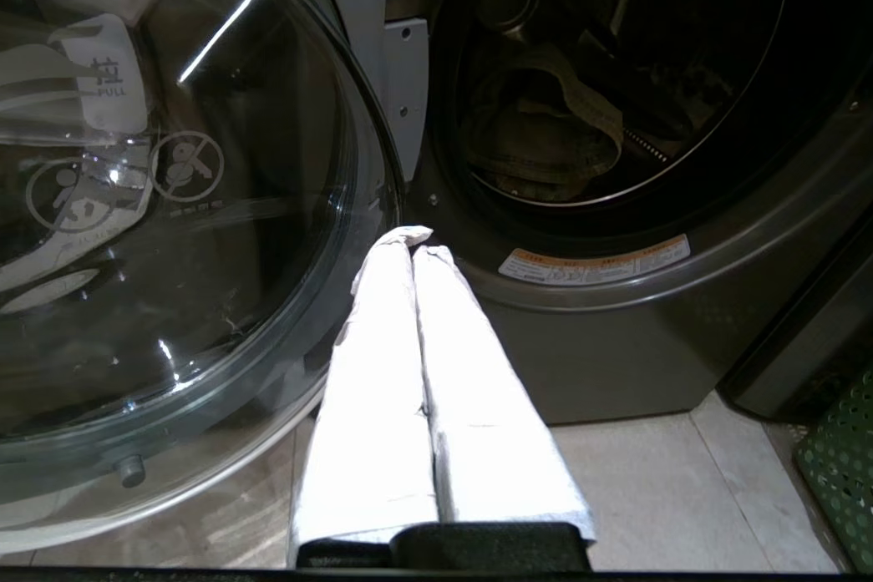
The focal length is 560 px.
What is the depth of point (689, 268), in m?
0.69
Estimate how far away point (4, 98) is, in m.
0.48
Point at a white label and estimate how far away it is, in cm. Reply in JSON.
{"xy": [532, 267], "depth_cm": 68.8}
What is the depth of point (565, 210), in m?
0.74
